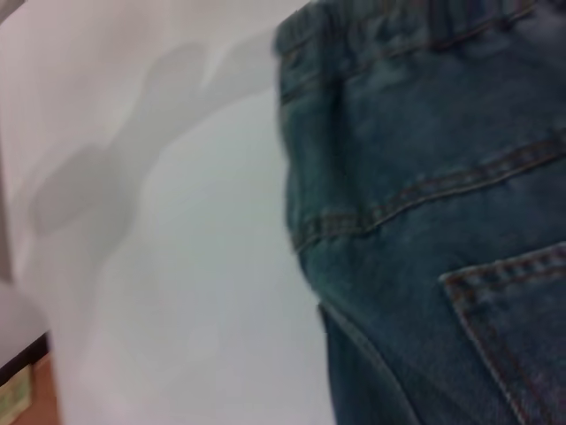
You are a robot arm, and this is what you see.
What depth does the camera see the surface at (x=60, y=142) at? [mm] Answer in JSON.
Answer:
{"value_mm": 487}
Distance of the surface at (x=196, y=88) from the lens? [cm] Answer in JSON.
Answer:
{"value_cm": 43.2}
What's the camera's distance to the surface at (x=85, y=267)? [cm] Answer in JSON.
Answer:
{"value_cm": 40.1}
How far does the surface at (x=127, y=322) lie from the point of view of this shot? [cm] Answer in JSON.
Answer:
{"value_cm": 35.8}
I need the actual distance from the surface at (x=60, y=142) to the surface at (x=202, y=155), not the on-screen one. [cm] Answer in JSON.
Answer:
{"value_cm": 17.1}
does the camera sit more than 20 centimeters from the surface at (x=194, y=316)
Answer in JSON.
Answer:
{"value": true}
